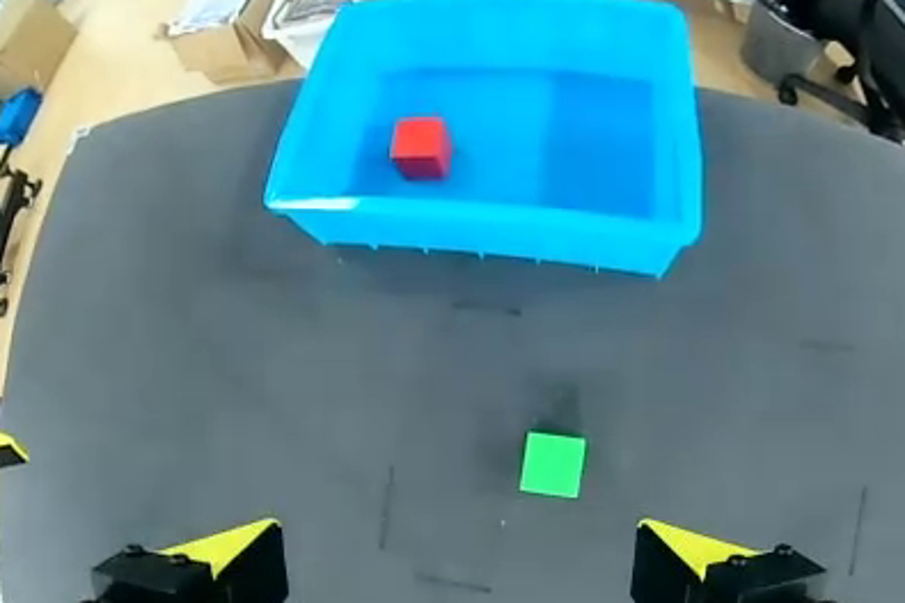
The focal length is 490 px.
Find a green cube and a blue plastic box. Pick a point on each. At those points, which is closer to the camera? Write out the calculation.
Green cube: at (555, 459), depth ≈ 23.2 cm
Blue plastic box: at (560, 92), depth ≈ 29.3 cm
Compare the depths: 23.2 < 29.3
Closer to the camera: green cube
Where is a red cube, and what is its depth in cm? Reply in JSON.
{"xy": [422, 143], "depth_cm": 27.0}
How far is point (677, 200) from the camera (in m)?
0.211
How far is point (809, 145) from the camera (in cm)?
26.3
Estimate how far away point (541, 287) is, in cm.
27.6
